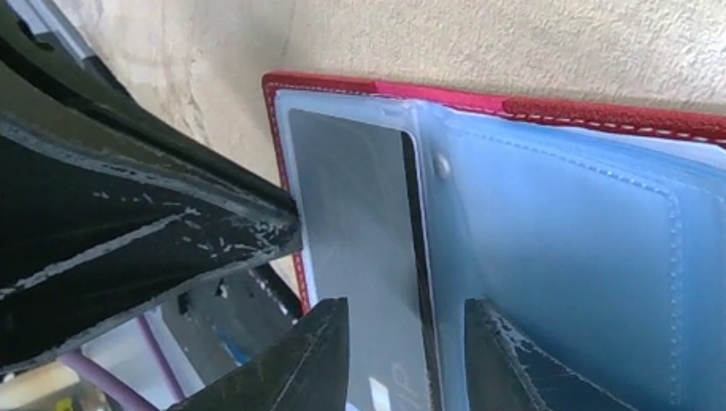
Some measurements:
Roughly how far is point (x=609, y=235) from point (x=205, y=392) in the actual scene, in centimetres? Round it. 6
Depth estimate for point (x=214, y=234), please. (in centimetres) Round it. 18
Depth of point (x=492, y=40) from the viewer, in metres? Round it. 0.12
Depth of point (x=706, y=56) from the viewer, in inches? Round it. 4
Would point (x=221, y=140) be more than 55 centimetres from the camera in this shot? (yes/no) no
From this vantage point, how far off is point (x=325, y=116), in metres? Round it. 0.16
